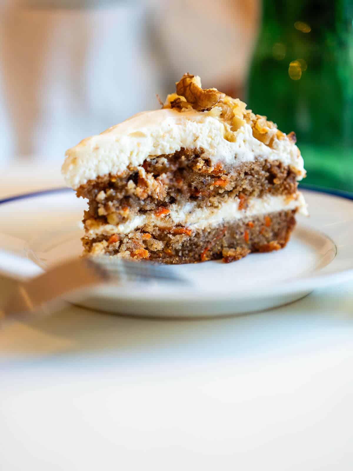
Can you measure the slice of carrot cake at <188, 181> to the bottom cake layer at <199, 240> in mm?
26 millimeters.
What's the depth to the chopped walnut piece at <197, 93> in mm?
313 millimeters.
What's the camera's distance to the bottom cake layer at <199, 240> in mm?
324 millimeters.
